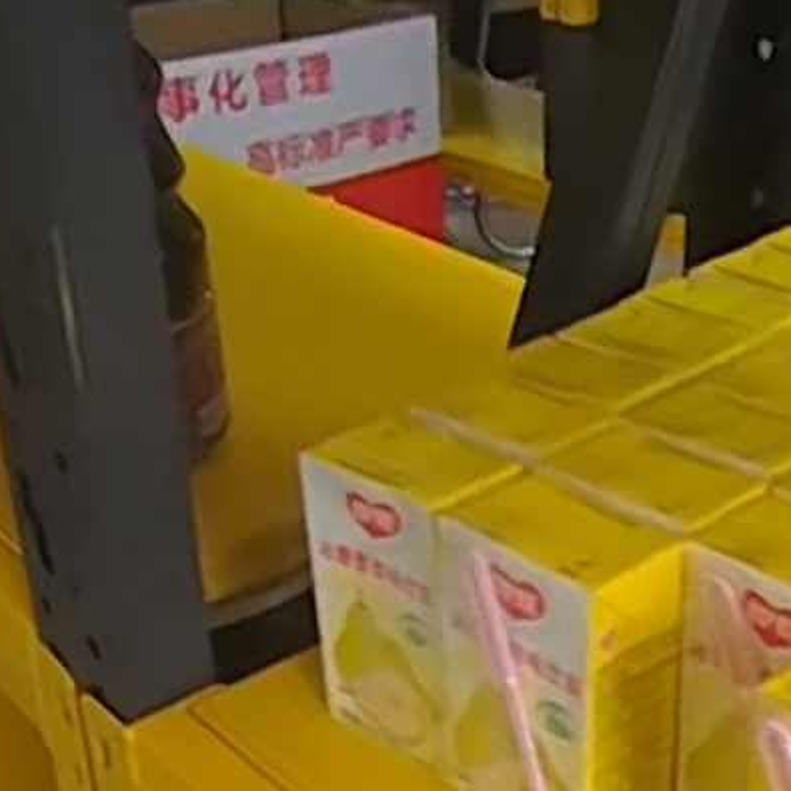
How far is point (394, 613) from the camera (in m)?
0.481
